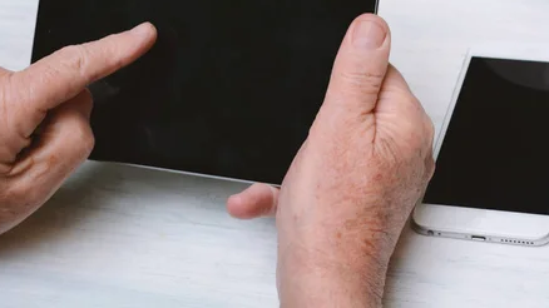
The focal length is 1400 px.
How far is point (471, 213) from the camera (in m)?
0.77
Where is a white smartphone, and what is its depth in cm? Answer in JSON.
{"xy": [508, 143], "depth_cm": 79.7}
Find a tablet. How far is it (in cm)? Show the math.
Location: (207, 34)
Edge pixels: (39, 11), (337, 49)
Size in the image = √((337 - 39)² + (49 - 11)²) = 300 px
Real size ≈ 17.2 cm
Depth = focal length · real size / size in the image = 1400 · 17.2 / 300 = 80.3 cm
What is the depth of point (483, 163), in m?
0.79
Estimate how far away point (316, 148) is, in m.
0.73
